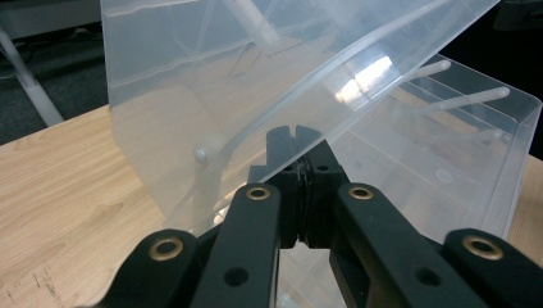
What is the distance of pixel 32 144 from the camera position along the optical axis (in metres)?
0.37

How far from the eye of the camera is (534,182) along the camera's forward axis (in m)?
0.44

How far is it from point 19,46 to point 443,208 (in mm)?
2211

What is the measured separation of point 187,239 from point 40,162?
40.4 cm

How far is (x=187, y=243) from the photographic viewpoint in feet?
0.20

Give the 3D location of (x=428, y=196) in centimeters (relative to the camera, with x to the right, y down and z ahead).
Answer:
(21.6, 5.9, 38.1)

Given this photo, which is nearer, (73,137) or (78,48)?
(73,137)

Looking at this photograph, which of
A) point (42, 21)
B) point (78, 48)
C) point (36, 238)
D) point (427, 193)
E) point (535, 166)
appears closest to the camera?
point (36, 238)

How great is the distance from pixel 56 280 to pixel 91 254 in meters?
0.03

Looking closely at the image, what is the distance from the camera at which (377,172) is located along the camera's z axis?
39.3 cm

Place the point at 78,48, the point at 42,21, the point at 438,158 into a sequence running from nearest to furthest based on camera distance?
the point at 438,158, the point at 42,21, the point at 78,48

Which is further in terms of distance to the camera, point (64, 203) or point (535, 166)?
point (535, 166)

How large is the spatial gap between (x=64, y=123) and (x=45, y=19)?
132.3 cm

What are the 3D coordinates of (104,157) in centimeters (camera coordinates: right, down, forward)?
(-22.5, 0.4, 37.3)

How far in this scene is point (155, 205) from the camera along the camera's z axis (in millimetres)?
334

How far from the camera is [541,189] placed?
43.2 centimetres

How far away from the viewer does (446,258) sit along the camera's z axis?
0.199 feet

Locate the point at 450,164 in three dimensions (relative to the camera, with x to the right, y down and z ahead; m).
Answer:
(0.275, 0.017, 0.426)

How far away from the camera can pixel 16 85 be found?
137.7 centimetres

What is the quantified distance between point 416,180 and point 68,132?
1.652 ft

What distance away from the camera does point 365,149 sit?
0.41m

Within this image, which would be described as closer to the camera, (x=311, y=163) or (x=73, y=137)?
(x=311, y=163)

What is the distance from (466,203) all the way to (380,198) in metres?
0.39
